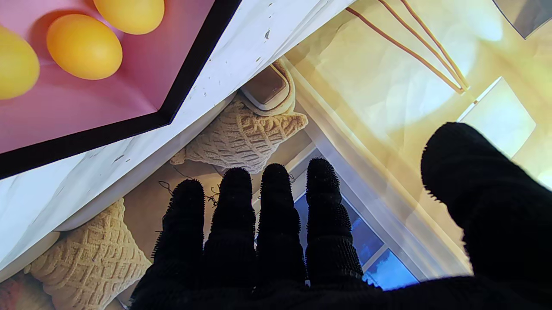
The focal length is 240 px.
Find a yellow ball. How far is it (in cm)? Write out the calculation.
Location: (85, 48)
Edges: (71, 73), (97, 20)
Apparent span = √((97 - 71)² + (73 - 20)²) = 59 px
Real span ≈ 3.7 cm
Distance = focal length × real span / apparent span = 240 × 3.7 / 59 = 15.1 cm
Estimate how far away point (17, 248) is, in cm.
34.6
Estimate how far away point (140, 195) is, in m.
0.532
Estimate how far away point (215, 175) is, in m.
0.543
